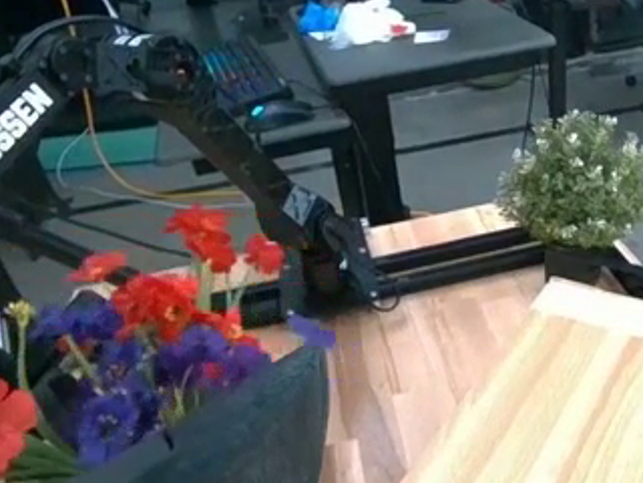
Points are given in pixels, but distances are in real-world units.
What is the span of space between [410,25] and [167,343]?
109.6 cm

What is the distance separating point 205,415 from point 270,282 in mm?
809

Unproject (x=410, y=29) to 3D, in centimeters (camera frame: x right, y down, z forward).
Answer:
(18.4, -43.1, 132.1)

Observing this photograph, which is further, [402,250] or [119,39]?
[402,250]

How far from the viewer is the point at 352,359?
2.518ft

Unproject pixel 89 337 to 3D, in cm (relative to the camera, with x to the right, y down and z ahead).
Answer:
(-13.3, 5.7, 41.7)

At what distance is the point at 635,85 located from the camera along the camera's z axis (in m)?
3.25

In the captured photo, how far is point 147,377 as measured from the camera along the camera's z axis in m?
0.39

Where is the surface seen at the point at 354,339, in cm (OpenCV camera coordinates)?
(4.3, 11.9, 79.8)

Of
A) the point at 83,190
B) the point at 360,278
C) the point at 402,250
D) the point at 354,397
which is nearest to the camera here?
the point at 354,397

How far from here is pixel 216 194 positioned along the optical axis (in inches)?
118.09

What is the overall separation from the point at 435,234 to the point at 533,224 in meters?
0.24

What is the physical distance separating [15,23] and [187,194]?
1165mm

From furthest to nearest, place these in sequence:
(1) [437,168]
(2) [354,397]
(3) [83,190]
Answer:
(3) [83,190] → (1) [437,168] → (2) [354,397]

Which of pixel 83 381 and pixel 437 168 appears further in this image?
pixel 437 168

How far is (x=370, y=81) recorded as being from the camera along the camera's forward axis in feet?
3.89

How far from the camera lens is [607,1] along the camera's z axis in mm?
2129

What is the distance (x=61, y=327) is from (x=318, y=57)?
980 mm

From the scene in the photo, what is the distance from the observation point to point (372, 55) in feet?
4.17

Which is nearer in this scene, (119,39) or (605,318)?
(605,318)

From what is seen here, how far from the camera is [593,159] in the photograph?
2.170 feet

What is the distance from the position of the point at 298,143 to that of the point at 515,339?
767 mm

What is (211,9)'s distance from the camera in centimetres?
359.1
